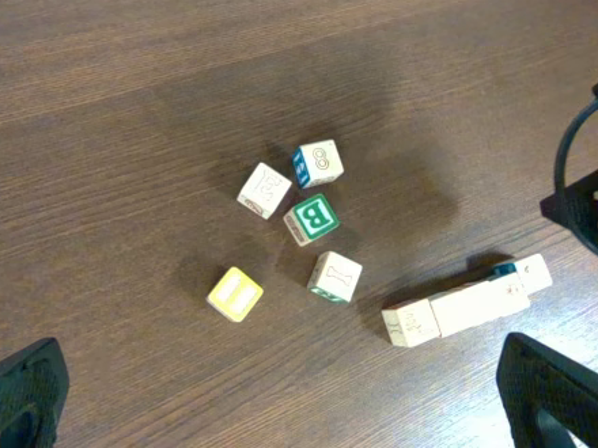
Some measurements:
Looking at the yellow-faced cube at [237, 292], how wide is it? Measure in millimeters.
about 29mm
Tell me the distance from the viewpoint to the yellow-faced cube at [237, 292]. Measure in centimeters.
about 32.2cm
